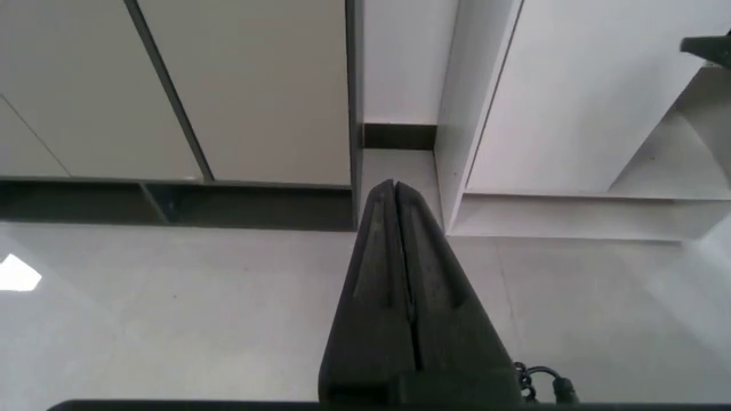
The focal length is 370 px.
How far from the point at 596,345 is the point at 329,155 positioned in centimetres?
46.4

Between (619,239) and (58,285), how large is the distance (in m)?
0.916

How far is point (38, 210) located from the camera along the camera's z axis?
638 mm

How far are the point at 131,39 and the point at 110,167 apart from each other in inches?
8.56

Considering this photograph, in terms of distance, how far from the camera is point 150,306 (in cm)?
55.4

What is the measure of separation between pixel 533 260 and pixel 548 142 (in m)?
0.226

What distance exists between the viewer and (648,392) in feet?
1.595

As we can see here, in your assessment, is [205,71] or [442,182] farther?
[442,182]

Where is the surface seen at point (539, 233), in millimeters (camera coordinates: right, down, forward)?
(305, 37, 631)

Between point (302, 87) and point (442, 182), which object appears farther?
point (442, 182)

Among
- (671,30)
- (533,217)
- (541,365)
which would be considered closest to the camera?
(671,30)

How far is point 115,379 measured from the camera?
0.495 meters

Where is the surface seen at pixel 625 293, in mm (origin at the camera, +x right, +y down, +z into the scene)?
(413, 128, 572)

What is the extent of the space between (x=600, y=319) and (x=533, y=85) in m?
0.371

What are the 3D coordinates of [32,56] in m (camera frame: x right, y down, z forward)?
(-0.363, -0.172, 0.406)

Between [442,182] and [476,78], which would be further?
[442,182]

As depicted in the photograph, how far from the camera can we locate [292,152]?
1.620ft

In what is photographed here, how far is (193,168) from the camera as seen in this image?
521 millimetres

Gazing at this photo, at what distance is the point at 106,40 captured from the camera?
0.387 meters

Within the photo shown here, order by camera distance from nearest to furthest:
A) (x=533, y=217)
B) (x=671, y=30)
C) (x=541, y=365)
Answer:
(x=671, y=30)
(x=541, y=365)
(x=533, y=217)

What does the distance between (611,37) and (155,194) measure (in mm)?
627

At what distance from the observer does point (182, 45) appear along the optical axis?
1.272ft

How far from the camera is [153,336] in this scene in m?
0.528
